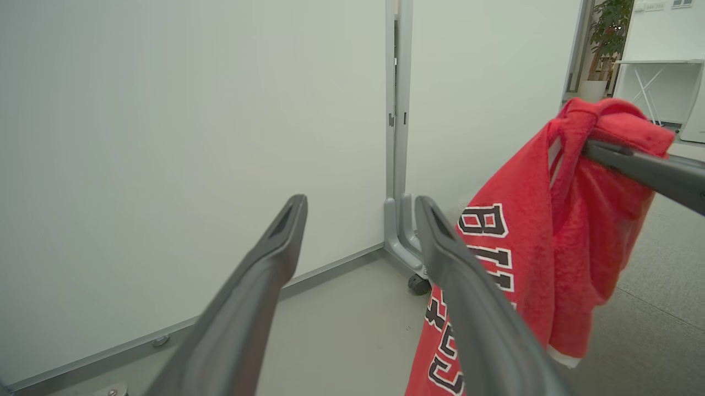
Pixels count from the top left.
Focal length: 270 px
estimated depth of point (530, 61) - 0.945 metres
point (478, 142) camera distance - 0.945 metres
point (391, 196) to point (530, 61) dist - 0.714 metres
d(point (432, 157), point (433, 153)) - 0.012 metres
